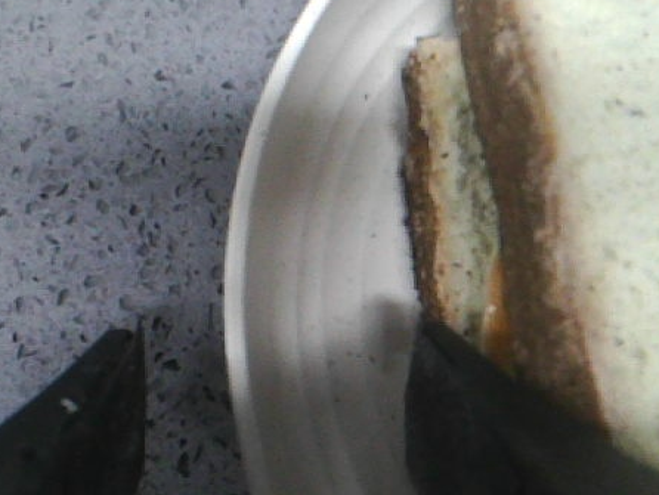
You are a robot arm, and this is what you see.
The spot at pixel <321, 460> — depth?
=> around 5.0 in
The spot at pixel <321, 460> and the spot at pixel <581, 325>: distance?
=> around 2.1 in
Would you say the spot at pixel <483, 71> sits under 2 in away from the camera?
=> no
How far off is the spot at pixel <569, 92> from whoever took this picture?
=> around 4.2 in
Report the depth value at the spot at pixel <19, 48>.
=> around 5.4 in
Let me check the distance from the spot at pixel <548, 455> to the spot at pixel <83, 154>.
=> around 3.9 in
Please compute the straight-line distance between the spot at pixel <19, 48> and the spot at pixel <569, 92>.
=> around 4.0 in
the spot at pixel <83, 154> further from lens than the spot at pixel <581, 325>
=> yes
